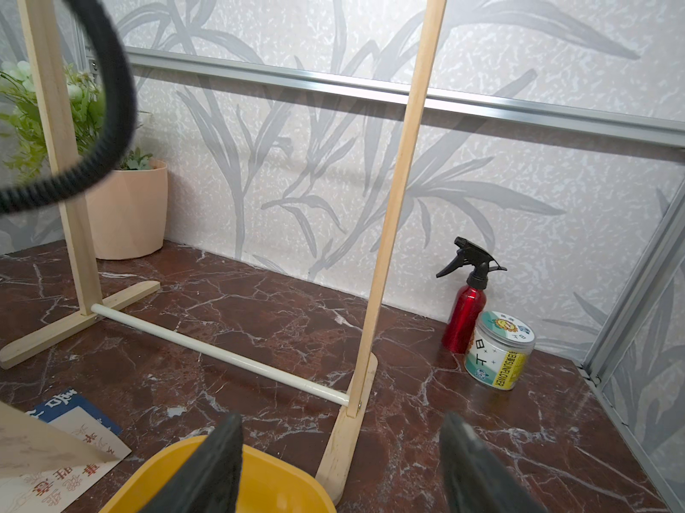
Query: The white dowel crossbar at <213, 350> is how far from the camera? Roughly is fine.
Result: The estimated depth of the white dowel crossbar at <213, 350> from the camera is 40 centimeters.
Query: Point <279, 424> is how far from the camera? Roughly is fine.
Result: The estimated depth of point <279, 424> from the camera is 34 centimeters.
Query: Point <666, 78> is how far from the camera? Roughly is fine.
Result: The estimated depth of point <666, 78> from the camera is 44 centimeters.
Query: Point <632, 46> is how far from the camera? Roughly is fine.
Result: The estimated depth of point <632, 46> from the camera is 44 centimeters.
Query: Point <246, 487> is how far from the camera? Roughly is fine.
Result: The estimated depth of point <246, 487> from the camera is 25 centimeters.
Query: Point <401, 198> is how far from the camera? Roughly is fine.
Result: The estimated depth of point <401, 198> from the camera is 25 centimeters.
